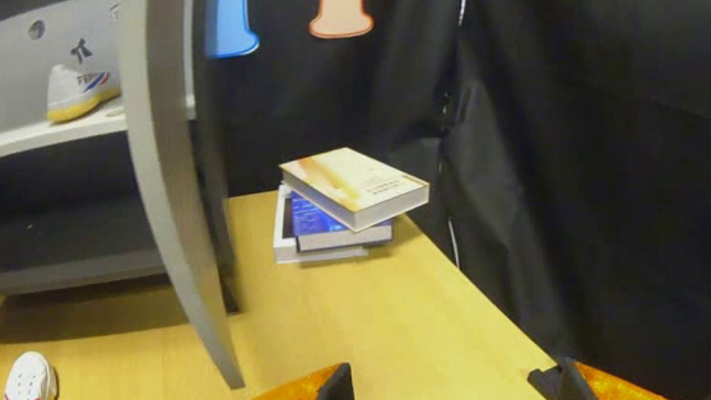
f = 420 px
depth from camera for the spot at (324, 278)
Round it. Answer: 65 centimeters
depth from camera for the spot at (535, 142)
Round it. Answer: 79 centimeters
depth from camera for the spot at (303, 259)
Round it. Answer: 69 centimeters
